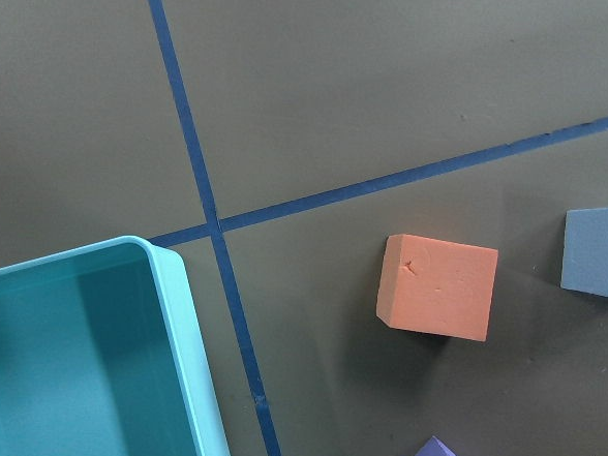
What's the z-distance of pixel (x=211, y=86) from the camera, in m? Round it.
0.37 metres
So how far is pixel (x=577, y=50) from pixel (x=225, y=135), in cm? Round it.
28 centimetres
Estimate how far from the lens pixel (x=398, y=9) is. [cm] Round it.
37 centimetres
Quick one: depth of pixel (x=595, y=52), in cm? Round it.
37 centimetres
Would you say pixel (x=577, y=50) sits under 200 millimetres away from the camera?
no
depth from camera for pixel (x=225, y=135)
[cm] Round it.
37 centimetres
